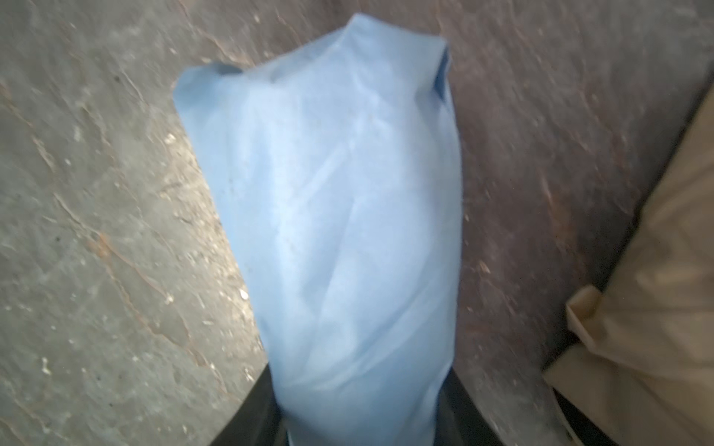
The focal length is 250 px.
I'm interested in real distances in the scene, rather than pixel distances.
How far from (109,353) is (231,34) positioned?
0.17 meters

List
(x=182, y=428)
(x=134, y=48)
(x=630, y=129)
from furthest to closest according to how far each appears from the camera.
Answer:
(x=134, y=48), (x=630, y=129), (x=182, y=428)

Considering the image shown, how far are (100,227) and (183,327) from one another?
0.06m

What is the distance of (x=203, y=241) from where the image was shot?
12.7 cm

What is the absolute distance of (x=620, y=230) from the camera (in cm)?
9.7

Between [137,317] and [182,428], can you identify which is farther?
[137,317]

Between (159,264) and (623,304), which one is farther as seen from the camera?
(159,264)

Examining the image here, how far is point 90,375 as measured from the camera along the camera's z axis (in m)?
0.13

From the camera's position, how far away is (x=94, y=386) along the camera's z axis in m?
0.14

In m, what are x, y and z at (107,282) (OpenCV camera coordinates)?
(-0.125, 0.032, 0.128)

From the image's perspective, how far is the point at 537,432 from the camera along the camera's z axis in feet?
0.39

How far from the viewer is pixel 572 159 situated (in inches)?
4.15

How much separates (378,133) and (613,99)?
10.8 centimetres

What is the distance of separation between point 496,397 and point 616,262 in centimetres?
8.1

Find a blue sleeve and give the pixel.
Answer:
(339, 216)

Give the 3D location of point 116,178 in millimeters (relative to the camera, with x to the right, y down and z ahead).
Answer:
(-115, -17, 122)

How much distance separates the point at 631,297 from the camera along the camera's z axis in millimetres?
95

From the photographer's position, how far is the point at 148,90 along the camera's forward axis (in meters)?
0.12
